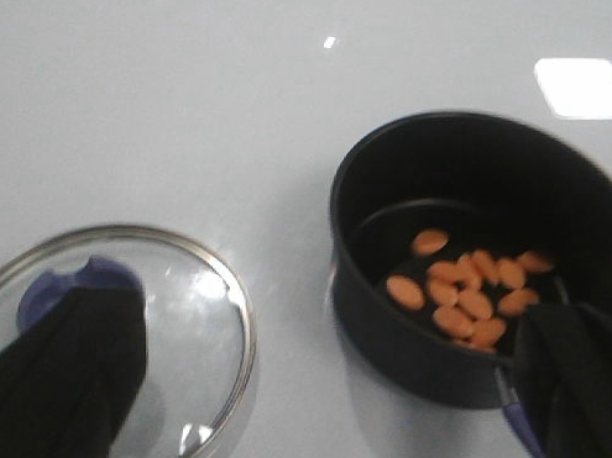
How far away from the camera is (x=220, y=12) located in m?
0.552

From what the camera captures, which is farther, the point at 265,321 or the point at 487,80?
the point at 487,80

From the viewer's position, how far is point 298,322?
1.214 feet

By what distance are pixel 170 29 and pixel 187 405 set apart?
0.339 meters

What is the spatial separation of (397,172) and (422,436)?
15.9cm

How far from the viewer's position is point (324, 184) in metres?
0.436

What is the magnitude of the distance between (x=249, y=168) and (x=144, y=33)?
0.595 ft

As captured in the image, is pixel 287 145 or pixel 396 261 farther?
pixel 287 145

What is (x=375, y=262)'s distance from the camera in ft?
1.289

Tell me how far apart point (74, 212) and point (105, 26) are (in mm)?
204

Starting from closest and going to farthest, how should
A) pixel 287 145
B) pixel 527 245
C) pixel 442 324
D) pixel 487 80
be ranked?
pixel 442 324
pixel 527 245
pixel 287 145
pixel 487 80

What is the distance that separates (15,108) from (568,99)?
444mm

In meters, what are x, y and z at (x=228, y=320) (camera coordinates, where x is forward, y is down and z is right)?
(0.370, 0.055, -0.046)

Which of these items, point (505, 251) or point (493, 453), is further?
point (505, 251)

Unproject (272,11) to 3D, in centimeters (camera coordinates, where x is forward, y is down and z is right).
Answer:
(55.8, -20.2, -3.1)

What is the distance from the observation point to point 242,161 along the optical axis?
17.62 inches

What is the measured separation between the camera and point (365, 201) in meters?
0.394

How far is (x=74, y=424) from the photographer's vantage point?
0.263 feet

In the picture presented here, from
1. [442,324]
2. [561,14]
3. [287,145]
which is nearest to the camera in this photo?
[442,324]

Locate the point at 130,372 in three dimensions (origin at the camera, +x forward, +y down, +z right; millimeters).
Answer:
(102, 23, -28)

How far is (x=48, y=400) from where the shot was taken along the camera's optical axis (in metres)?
0.081

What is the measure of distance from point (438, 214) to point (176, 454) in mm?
221

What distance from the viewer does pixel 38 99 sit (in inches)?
18.73
